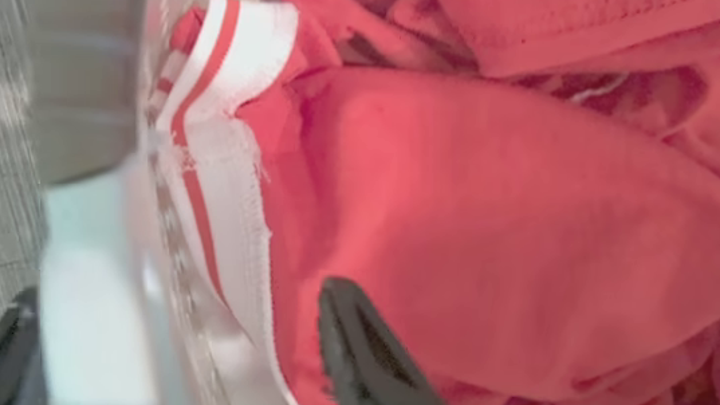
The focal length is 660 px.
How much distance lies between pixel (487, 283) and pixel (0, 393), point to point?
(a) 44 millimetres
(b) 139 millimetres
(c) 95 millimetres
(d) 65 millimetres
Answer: b
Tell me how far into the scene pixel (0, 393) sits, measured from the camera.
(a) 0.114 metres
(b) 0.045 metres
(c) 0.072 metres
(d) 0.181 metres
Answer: c
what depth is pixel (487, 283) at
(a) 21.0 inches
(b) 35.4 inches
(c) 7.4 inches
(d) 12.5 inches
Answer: c
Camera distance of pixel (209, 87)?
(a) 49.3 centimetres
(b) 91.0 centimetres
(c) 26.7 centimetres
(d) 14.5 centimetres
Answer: d
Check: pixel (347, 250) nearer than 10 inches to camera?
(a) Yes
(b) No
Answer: a
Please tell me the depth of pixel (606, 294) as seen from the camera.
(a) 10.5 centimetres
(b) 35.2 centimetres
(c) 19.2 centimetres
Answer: c
